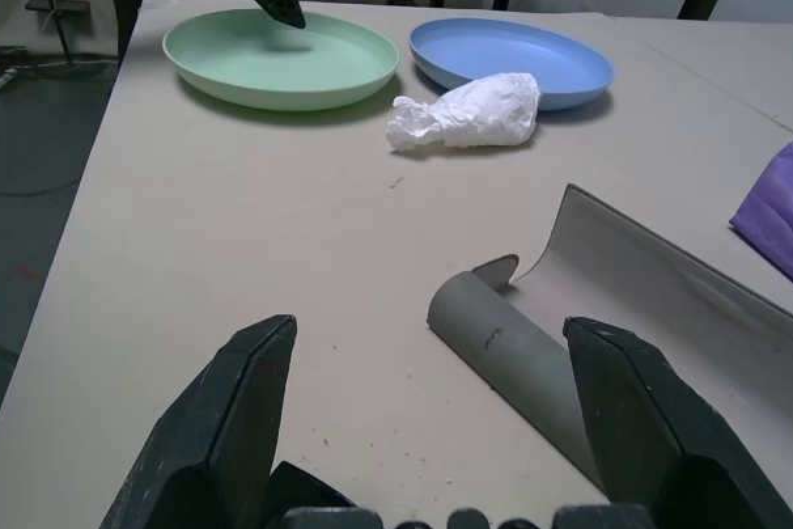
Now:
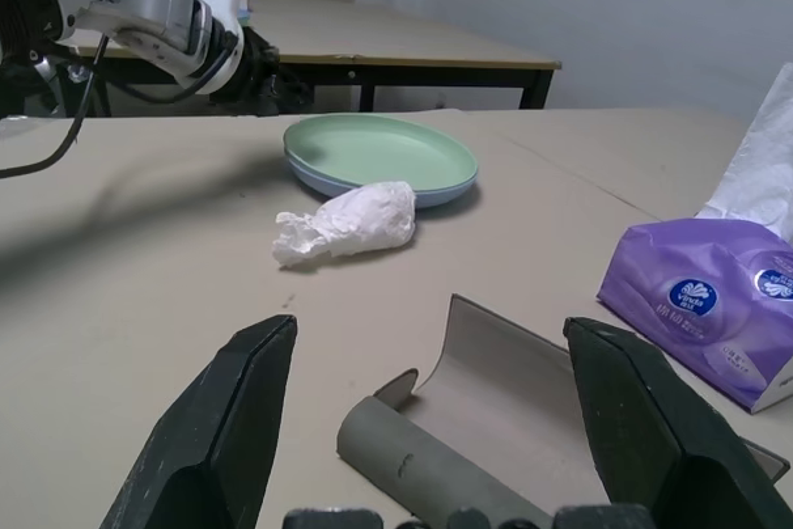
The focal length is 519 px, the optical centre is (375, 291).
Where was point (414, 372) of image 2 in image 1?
[514, 258]
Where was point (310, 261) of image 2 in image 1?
[423, 148]
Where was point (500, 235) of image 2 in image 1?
[629, 147]
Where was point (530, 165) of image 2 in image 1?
[678, 79]
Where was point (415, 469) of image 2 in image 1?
[503, 342]
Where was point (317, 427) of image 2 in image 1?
[410, 298]
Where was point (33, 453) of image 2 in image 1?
[158, 278]
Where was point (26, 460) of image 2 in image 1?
[153, 282]
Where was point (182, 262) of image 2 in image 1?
[298, 136]
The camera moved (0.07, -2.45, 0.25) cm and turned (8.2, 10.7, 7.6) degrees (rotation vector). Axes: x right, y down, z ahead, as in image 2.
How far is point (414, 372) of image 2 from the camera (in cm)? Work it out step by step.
Same point in image 1: (514, 258)
Lens distortion: small
Corrected for the turn = (514, 258) rotated by (-8.2, -10.7, -7.6) degrees = (414, 321)
Shift in y = 321 - 372 = -51 px
Pixels from centre = 321 - 291 = 30 px
Depth = (focal length * move down - pixels from centre * move ahead) / shift = (519 * (-2.45) - 30 * 0.25) / (-51) = (-1271.55 - 7.5) / (-51) = -1279.05 / (-51) = 25.1 cm
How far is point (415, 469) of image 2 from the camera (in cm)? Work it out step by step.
Same point in image 1: (503, 342)
Lens distortion: small
Corrected for the turn = (503, 342) rotated by (-8.2, -10.7, -7.6) degrees = (416, 405)
Shift in y = 405 - 469 = -64 px
Pixels from centre = 405 - 291 = 114 px
Depth = (focal length * move down - pixels from centre * move ahead) / shift = (519 * (-2.45) - 114 * 0.25) / (-64) = (-1271.55 - 28.5) / (-64) = -1300.05 / (-64) = 20.3 cm
